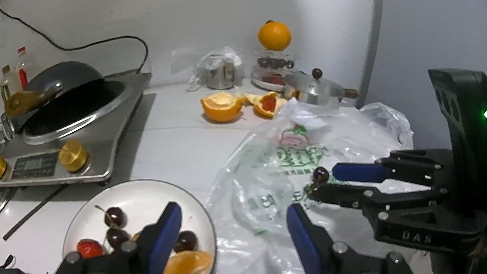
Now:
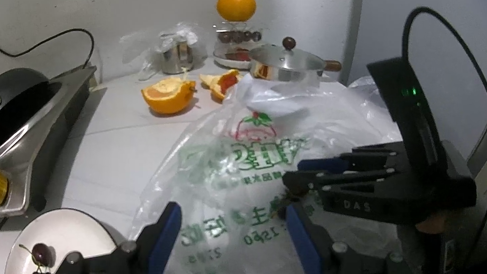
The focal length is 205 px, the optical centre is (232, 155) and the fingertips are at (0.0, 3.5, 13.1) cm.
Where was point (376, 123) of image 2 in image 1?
[379, 139]
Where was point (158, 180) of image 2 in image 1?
[228, 165]
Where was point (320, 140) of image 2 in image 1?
[338, 150]
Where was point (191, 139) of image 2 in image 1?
[252, 139]
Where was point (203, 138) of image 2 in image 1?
[261, 139]
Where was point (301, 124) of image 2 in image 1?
[325, 136]
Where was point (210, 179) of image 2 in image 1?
[262, 169]
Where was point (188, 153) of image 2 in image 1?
[248, 149]
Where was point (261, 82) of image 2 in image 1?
[302, 103]
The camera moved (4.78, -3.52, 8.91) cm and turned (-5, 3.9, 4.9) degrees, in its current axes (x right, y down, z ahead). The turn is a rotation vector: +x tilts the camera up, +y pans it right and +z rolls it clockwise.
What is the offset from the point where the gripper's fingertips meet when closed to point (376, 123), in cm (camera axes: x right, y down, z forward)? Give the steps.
Match in image 1: (379, 139)
Lens distortion: too large to triangulate
Depth by eye ≈ 21.5 cm
Right of the camera ≈ 18.7 cm
Down from the camera ≈ -4.1 cm
Offset = (right, down, depth) - fingertips = (18.7, -4.1, 21.5) - (0.0, 3.5, 13.1) = (18.7, -7.6, 8.4) cm
Between the fingers? no
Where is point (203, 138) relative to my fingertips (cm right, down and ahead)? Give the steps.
Match in image 1: (261, 139)
Lens distortion: small
Corrected for the turn = (261, 139) rotated by (5, -3.9, -4.9) degrees = (245, 119)
Parallax in x = 245 - 203 = 42 px
Pixels from centre = 245 - 232 = 13 px
Depth = (focal length * move right - pixels from centre * move ahead) / parallax = (205 * 4.78 - 13 * 8.91) / 42 = (979.9 - 115.83) / 42 = 864.07 / 42 = 20.6 cm
Right of the camera = (x - centre x) * depth / focal length = (203 - 232) * 20.6 / 205 = -2.9 cm
Down from the camera = (y - centre y) * depth / focal length = (138 - 155) * 20.6 / 205 = -1.7 cm
Offset = (right, down, depth) - fingertips = (-2.9, -1.7, 20.6) - (0.0, 3.5, 13.1) = (-2.9, -5.2, 7.5) cm
Between the fingers? no
